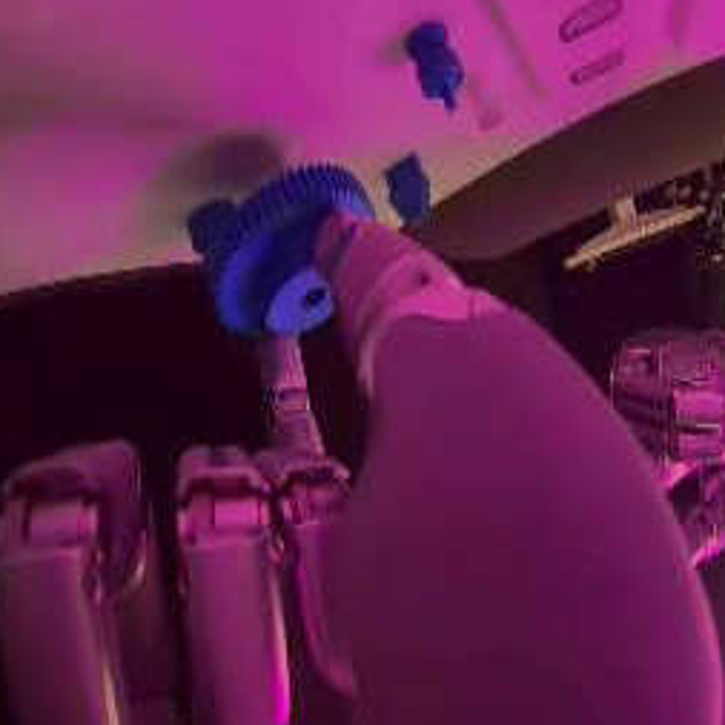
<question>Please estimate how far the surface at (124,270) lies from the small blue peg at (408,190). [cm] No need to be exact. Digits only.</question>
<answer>14</answer>
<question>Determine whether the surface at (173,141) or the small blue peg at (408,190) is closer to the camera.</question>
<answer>surface at (173,141)</answer>
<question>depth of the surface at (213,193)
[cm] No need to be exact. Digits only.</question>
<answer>14</answer>
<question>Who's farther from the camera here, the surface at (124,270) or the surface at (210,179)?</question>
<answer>surface at (124,270)</answer>
